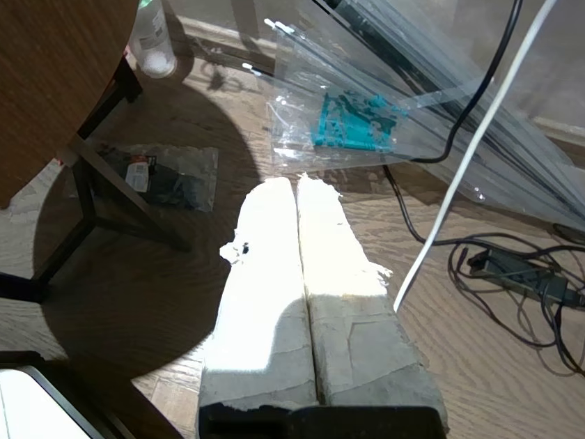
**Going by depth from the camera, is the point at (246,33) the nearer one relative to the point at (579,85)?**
No.

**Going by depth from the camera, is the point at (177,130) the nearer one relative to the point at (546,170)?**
No.

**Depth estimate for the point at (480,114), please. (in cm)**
About 50.7 cm.

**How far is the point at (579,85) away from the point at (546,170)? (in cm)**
About 11.0 cm.

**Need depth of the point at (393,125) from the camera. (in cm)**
About 55.1 cm.

